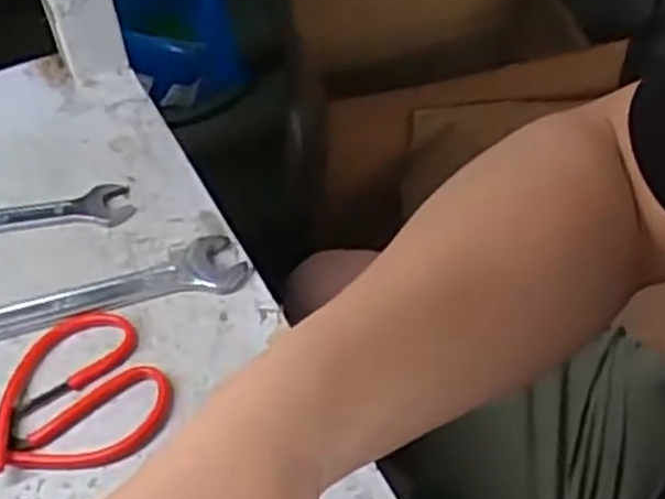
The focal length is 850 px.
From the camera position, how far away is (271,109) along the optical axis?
136.6cm

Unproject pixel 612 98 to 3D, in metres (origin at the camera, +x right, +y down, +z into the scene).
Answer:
(0.117, -0.063, 0.354)

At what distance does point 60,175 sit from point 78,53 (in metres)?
0.097

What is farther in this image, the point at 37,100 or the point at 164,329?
the point at 37,100

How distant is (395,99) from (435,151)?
0.088 metres

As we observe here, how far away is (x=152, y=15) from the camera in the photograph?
0.995 metres

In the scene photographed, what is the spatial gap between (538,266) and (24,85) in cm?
42.8

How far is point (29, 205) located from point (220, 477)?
0.370 meters

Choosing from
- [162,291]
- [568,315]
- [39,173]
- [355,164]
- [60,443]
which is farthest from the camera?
[355,164]

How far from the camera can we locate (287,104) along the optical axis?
4.412ft

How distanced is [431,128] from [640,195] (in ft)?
2.236

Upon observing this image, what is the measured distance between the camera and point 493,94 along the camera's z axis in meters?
1.032

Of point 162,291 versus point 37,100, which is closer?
point 162,291

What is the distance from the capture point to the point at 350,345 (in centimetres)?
25.5

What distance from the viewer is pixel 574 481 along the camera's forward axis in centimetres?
49.2

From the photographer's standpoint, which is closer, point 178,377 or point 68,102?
point 178,377

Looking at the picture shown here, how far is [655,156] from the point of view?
415 millimetres

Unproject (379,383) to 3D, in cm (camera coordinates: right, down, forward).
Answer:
(1.4, 4.0, 25.2)

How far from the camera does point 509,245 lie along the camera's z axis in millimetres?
318

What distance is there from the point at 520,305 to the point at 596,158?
0.069 meters

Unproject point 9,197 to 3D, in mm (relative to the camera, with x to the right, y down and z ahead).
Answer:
(-202, -32, 538)

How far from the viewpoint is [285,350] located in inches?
9.65

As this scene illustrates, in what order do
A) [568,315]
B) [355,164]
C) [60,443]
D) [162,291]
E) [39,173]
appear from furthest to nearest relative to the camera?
[355,164]
[39,173]
[162,291]
[60,443]
[568,315]
